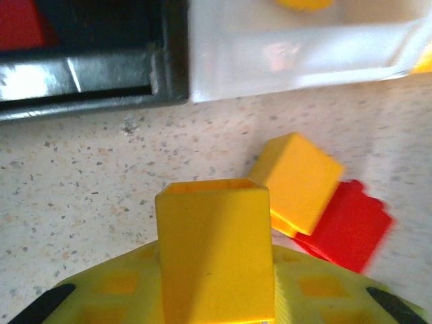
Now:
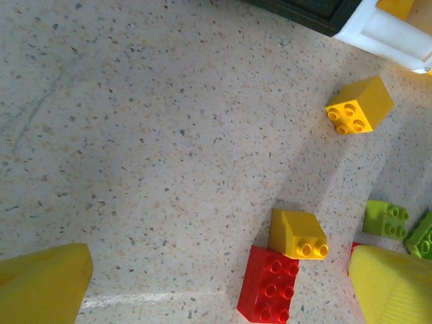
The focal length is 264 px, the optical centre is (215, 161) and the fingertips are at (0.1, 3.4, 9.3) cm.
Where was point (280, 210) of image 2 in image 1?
out of view
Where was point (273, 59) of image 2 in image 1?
[118, 159]
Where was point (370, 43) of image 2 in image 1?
[266, 84]
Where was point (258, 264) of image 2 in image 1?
out of view
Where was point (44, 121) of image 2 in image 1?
out of view
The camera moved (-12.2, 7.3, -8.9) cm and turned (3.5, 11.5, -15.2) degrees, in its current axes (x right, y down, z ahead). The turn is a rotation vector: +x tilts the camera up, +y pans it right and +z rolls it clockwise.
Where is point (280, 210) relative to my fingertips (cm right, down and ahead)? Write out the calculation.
Same point in image 1: out of view, so can't triangulate
Depth ≈ 20.2 cm
Right of the camera = (x - centre x) * depth / focal length = (280 - 215) * 20.2 / 264 = 5.0 cm
Down from the camera = (y - centre y) * depth / focal length = (210 - 161) * 20.2 / 264 = 3.7 cm
From the fingertips = (right, down, depth) - fingertips = (5.0, 3.7, 20.2) - (0.1, 3.4, 9.3) = (4.9, 0.3, 10.9) cm
Between the fingers? no
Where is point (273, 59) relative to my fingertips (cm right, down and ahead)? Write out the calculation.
Same point in image 1: (118, 159)
Lens distortion: small
With the camera's turn undone = (118, 159) rotated by (-3.5, -11.5, 15.2) degrees = (55, 140)
Disparity in x = 55 - 273 = -218 px
Pixels from centre = 55 - 215 = -160 px
Depth = (focal length * move right - pixels from centre * move ahead) / disparity = (264 * (-12.2) - (-160) * (-8.9)) / (-218) = (-3220.8 - 1424) / (-218) = -4644.8 / (-218) = 21.3 cm
Right of the camera = (x - centre x) * depth / focal length = (273 - 215) * 21.3 / 264 = 4.7 cm
Down from the camera = (y - centre y) * depth / focal length = (59 - 161) * 21.3 / 264 = -8.2 cm
From the fingertips = (right, down, depth) - fingertips = (4.7, -8.2, 21.3) - (0.1, 3.4, 9.3) = (4.6, -11.6, 12.0) cm
Between the fingers? no
